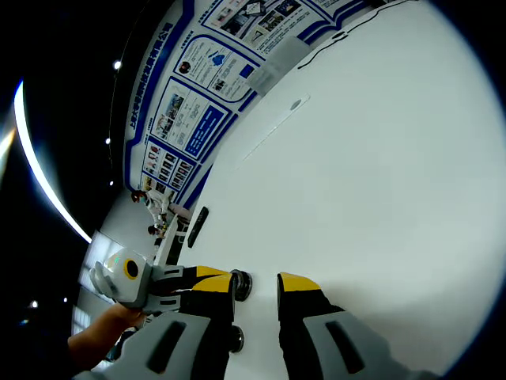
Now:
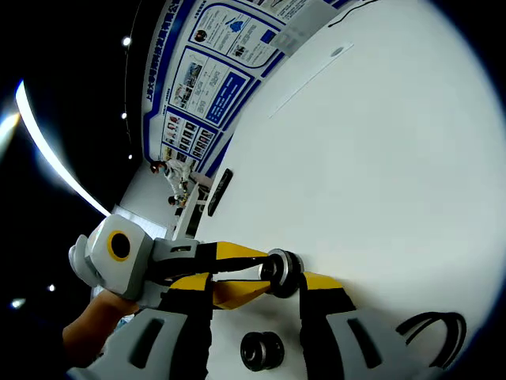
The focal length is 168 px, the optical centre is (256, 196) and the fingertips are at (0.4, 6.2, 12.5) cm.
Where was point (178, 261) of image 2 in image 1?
[171, 280]
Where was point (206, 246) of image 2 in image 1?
[189, 269]
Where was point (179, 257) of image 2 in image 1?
[172, 277]
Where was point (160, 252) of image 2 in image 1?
[157, 274]
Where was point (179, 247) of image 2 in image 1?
[170, 270]
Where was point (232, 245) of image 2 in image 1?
[207, 268]
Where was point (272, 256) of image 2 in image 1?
[233, 273]
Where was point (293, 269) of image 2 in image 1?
[246, 281]
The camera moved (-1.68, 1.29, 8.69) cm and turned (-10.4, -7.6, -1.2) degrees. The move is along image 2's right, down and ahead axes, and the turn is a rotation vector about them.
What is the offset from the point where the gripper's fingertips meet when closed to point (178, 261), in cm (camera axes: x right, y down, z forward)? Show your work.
Same point in image 1: (171, 280)
Lens distortion: too large to triangulate
Estimated depth ≈ 14.6 cm
Right of the camera ≈ -7.8 cm
Down from the camera ≈ 6.6 cm
Offset = (right, down, depth) - fingertips = (-7.8, 6.6, 14.6) - (0.4, 6.2, 12.5) = (-8.2, 0.4, 2.1) cm
Between the fingers? no
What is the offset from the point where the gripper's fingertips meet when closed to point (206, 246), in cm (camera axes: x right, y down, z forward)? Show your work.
Same point in image 1: (189, 269)
Lens distortion: too large to triangulate
Estimated depth ≈ 15.5 cm
Right of the camera ≈ -4.9 cm
Down from the camera ≈ 5.0 cm
Offset = (right, down, depth) - fingertips = (-4.9, 5.0, 15.5) - (0.4, 6.2, 12.5) = (-5.3, -1.2, 3.0) cm
Between the fingers? no
